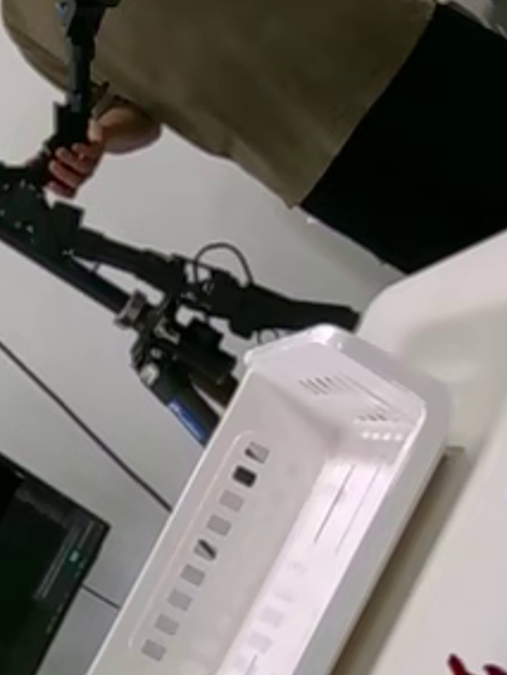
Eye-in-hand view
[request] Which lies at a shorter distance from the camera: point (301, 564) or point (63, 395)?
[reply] Point (301, 564)
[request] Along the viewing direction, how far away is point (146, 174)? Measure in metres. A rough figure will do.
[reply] ~2.5 m
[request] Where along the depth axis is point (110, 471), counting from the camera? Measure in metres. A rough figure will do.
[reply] ~2.4 m
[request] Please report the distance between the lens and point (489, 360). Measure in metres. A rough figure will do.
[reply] ~0.7 m
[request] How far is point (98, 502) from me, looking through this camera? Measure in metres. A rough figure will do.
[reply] ~2.4 m
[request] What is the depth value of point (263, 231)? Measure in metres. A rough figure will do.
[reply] ~2.5 m
